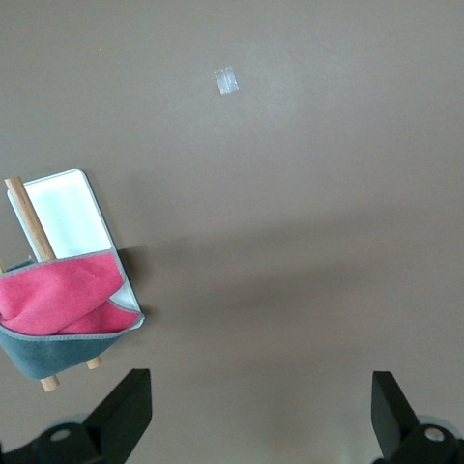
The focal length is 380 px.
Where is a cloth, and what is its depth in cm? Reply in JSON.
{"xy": [57, 319], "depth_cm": 41.7}
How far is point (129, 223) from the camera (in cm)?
52.5
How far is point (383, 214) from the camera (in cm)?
53.4
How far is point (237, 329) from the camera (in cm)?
56.6
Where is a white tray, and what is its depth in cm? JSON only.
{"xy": [64, 200], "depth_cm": 51.3}
